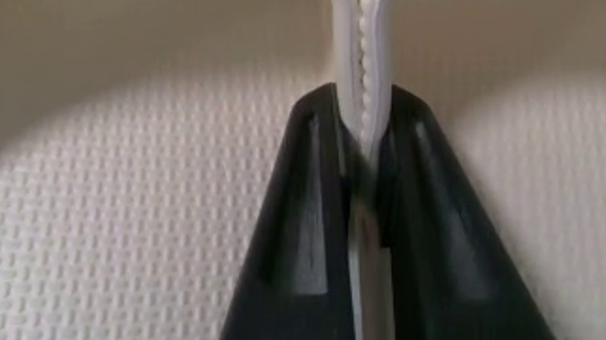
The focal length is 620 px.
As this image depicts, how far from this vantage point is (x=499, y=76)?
192 millimetres

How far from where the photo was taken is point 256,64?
0.205m

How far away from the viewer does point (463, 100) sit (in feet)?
0.623

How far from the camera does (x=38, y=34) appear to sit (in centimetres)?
20.6

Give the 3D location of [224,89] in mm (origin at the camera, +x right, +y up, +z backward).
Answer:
(-26, 27, -205)

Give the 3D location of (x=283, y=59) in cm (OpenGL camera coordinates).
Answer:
(-0.7, 3.7, -20.2)

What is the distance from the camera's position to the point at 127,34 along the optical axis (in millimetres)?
211

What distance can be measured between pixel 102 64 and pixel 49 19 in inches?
0.90

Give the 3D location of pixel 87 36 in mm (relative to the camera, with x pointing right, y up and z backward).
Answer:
(-73, 46, -209)

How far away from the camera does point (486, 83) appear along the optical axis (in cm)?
19.1

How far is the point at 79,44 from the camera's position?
20.8 centimetres

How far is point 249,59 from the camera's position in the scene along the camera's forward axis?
20.6 cm

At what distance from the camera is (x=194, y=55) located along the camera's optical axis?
0.210 m
